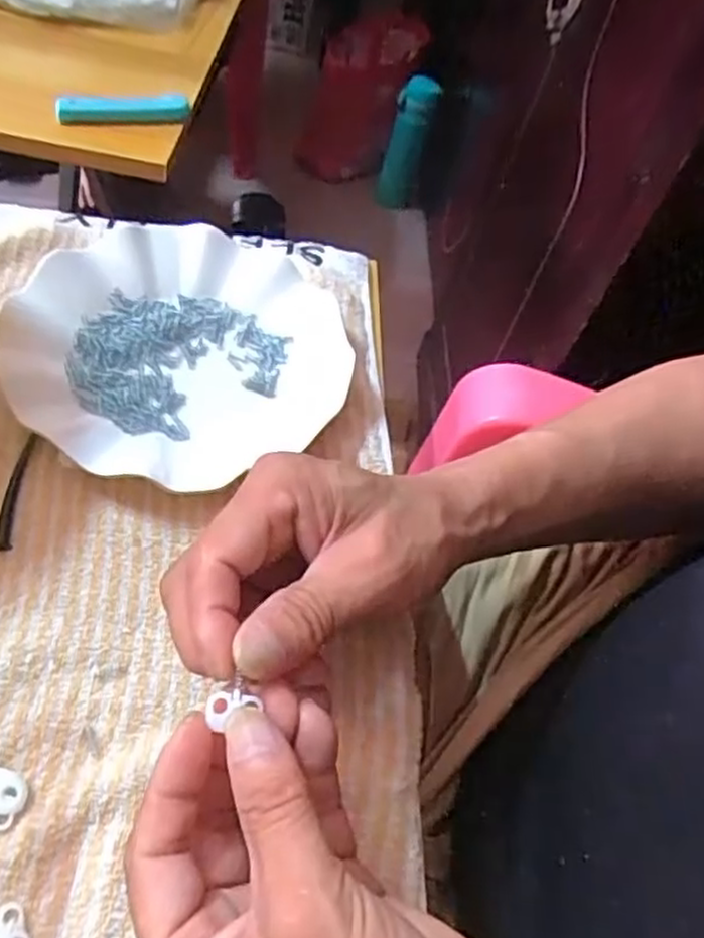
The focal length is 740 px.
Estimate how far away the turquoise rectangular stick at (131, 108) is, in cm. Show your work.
Edges: (55, 111), (191, 108)
True span ≈ 10.3 cm
Span in pixels = sqrt((191 - 55)^2 + (111 - 108)^2) = 136 px
Depth = focal length * true span / span in pixels = 740 * 10.3 / 136 = 56.0 cm
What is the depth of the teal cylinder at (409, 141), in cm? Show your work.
Edges: (426, 75), (389, 209)
True span ≈ 25.3 cm
Span in pixels = sqrt((426 - 389)^2 + (209 - 75)^2) = 139 px
Depth = focal length * true span / span in pixels = 740 * 25.3 / 139 = 134.7 cm
